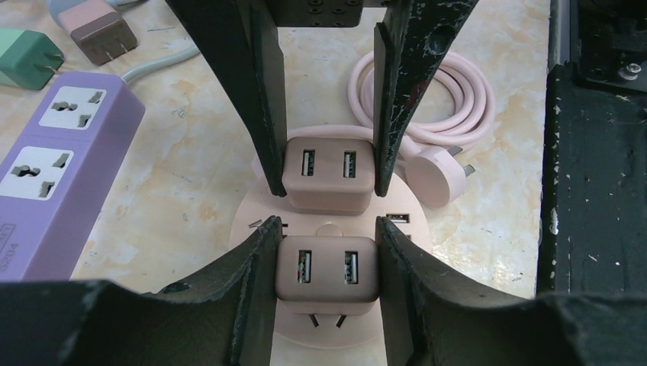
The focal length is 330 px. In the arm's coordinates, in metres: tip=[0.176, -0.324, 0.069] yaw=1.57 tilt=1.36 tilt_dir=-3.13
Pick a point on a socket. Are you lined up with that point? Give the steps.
Socket: at (65, 156)
Where the gripper would land, going straight down: (334, 260)
Gap right in the picture ~ -0.163 m
Gap up in the picture ~ 0.055 m
Picture right, in the arm's axes = (cos(yaw), sin(yaw)) = (cos(1.57), sin(1.57)) = (0.001, 1.000)
Picture up, in the arm's axes = (-sin(yaw), cos(yaw)) = (-1.000, 0.001)
Move = gap right * picture right + gap up * picture up = -0.163 * (0.001, 1.000) + 0.055 * (-1.000, 0.001) = (-0.055, -0.163) m
Goal = tip + move = (0.176, -0.324) + (-0.055, -0.163) = (0.121, -0.487) m
Length of the move = sqrt((-0.055)**2 + (-0.163)**2) = 0.172 m
Lined up (within 0.02 m)? 0.172 >= 0.02, so no
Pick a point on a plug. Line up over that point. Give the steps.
Plug: at (32, 59)
Where the gripper would land, going straight down: (334, 260)
Gap right in the picture ~ -0.230 m
Gap up in the picture ~ 0.148 m
Picture right, in the arm's axes = (cos(yaw), sin(yaw)) = (cos(1.57), sin(1.57)) = (0.001, 1.000)
Picture up, in the arm's axes = (-sin(yaw), cos(yaw)) = (-1.000, 0.001)
Move = gap right * picture right + gap up * picture up = -0.230 * (0.001, 1.000) + 0.148 * (-1.000, 0.001) = (-0.148, -0.230) m
Goal = tip + move = (0.176, -0.324) + (-0.148, -0.230) = (0.028, -0.554) m
Length of the move = sqrt((-0.148)**2 + (-0.230)**2) = 0.274 m
Already lined up (within 0.02 m)? 0.274 >= 0.02, so no
